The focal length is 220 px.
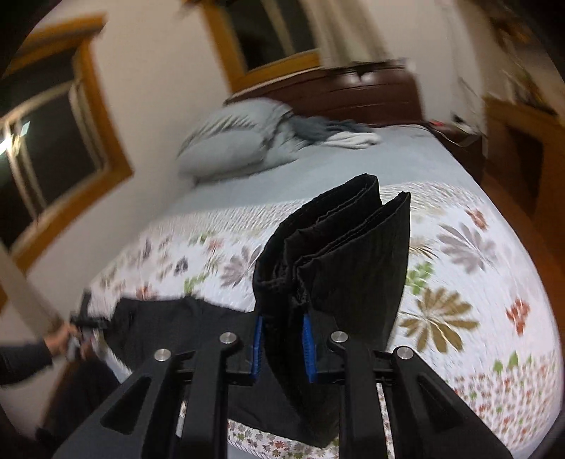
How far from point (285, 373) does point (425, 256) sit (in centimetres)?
42.6

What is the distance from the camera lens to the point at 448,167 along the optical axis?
65.3 cm

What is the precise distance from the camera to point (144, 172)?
5.133 feet

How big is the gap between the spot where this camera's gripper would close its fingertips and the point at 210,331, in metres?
0.356

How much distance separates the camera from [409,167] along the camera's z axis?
2.508ft

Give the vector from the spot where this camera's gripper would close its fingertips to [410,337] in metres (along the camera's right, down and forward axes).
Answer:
(0.207, 0.121, 0.150)

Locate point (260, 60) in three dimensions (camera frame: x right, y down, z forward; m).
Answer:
(-0.198, -1.666, 1.501)

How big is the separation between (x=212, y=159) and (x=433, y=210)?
122.3 centimetres

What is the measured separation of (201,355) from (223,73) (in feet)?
7.697

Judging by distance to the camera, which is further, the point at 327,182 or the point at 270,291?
the point at 327,182

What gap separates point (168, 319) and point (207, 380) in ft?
1.677

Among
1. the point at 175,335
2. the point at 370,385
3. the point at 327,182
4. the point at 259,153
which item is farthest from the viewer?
the point at 259,153

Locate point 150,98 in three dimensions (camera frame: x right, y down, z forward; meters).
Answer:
(-1.175, -1.263, 1.376)

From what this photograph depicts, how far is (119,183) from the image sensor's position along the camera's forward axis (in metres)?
1.374

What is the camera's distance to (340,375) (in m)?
0.062

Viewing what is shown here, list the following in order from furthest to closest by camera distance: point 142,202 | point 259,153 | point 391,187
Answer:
point 142,202
point 259,153
point 391,187

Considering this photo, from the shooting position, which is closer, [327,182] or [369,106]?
[327,182]

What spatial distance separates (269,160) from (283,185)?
1.019 ft

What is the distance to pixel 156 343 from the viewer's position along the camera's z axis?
40.8 cm

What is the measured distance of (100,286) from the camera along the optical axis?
0.732 metres

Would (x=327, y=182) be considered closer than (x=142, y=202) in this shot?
Yes

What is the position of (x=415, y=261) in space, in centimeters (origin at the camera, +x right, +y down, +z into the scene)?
(28.3, 4.7, 39.4)

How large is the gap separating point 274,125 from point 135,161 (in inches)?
49.06

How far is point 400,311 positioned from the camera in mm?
319

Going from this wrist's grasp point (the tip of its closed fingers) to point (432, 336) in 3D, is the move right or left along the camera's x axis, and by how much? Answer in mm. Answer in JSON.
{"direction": "right", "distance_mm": 242}

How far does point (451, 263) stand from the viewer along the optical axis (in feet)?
1.119

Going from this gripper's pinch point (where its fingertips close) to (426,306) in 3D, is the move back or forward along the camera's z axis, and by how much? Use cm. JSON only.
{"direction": "forward", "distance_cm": 17.7}
